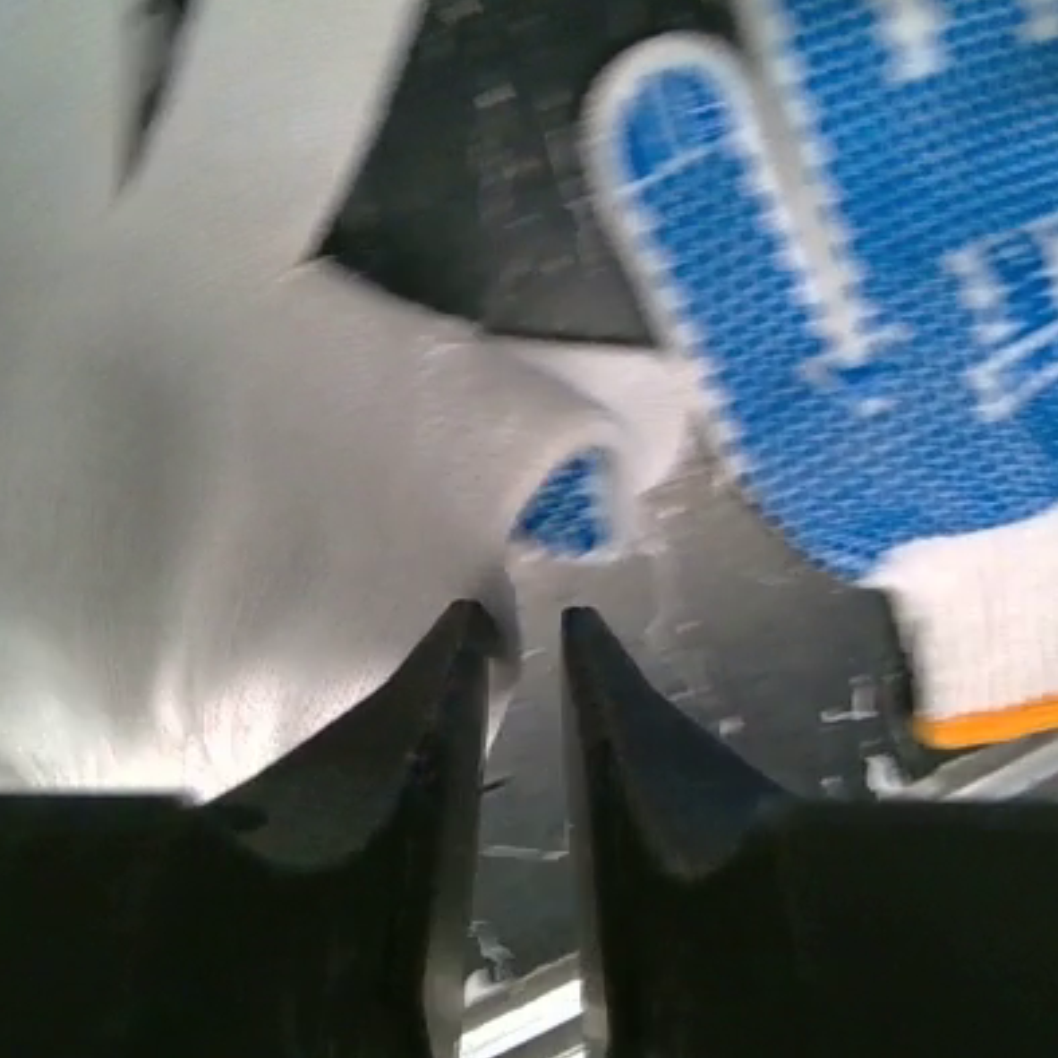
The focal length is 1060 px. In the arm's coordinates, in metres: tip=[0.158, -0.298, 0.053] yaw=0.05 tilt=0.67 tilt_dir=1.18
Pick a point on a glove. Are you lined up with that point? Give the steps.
Glove: pixel (943, 232)
Spot straight below the gripper: (488, 587)
Error right in the picture ≈ 0.091 m
Error up in the picture ≈ 0.054 m
Picture right, in the arm's axes = (cos(yaw), sin(yaw)) = (cos(0.05), sin(0.05)) = (0.999, 0.050)
Picture up, in the arm's axes = (-sin(yaw), cos(yaw)) = (-0.050, 0.999)
Move = error right · picture right + error up · picture up = 0.091 · (0.999, 0.050) + 0.054 · (-0.050, 0.999) = (0.088, 0.058) m
New position = tip + move = (0.158, -0.298) + (0.088, 0.058) = (0.246, -0.240) m
Distance to move = √(0.088² + 0.058²) = 0.105 m
Lined up (within 0.02 m)? 0.105 ≥ 0.02, so no
